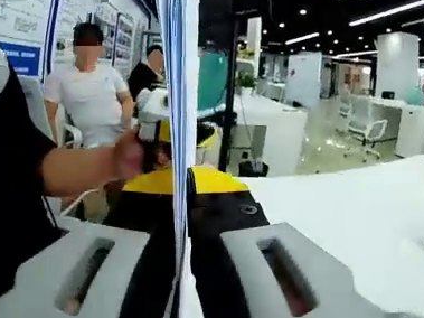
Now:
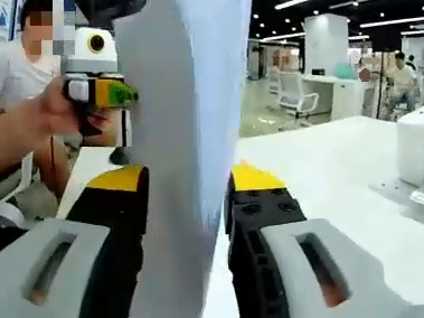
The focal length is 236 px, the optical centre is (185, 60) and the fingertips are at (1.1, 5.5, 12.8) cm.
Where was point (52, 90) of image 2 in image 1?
[126, 140]
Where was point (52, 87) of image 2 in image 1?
[126, 138]
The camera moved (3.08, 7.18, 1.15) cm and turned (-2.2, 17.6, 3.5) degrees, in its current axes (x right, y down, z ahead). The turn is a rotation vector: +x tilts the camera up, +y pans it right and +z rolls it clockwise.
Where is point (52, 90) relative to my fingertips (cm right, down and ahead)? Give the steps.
Match in image 1: (126, 140)
Lens distortion: significant, but it mostly cancels in the depth
Corrected for the turn = (126, 140) rotated by (2.2, -17.6, -3.5) degrees = (47, 146)
Parallax in y = 146 - 90 = 56 px
Pixels from centre = 146 - 60 = 86 px
Depth = (focal length * move down - pixels from centre * move ahead) / parallax = (236 * 7.18 - 86 * 1.15) / 56 = (1694.48 - 98.9) / 56 = 1595.58 / 56 = 28.5 cm
Right of the camera ~ -18.4 cm
Down from the camera ~ 4.0 cm
Offset = (right, down, depth) - fingertips = (-18.4, 4.0, 28.5) - (1.1, 5.5, 12.8) = (-19.5, -1.5, 15.7) cm
Between the fingers? no
